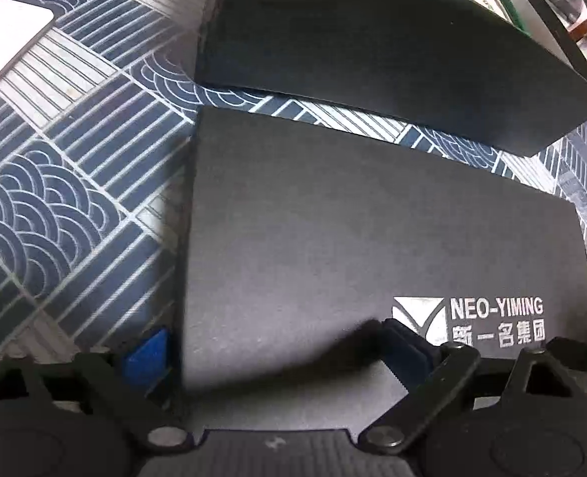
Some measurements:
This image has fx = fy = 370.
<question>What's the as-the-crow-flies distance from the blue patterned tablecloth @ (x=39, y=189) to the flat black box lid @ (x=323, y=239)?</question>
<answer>14.8 cm</answer>
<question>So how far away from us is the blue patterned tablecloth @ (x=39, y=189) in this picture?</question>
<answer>16.2 cm</answer>
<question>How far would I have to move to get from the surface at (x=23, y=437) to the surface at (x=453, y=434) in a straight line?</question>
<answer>7.9 cm</answer>
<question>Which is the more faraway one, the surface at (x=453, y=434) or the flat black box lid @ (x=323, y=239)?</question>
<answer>The flat black box lid @ (x=323, y=239)</answer>
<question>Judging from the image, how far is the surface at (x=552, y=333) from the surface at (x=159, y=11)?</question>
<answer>36.0 cm</answer>
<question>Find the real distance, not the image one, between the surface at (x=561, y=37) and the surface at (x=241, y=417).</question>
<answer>41.2 cm</answer>
